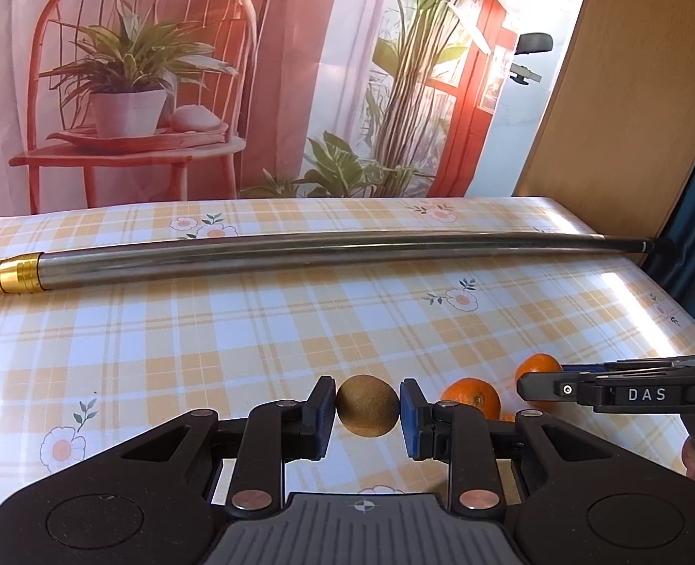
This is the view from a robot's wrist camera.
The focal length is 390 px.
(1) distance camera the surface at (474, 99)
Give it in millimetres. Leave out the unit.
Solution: 702
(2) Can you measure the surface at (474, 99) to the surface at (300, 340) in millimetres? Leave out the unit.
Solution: 672
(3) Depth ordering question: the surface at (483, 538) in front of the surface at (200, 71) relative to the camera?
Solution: Yes.
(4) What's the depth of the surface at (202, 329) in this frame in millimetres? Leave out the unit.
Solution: 251
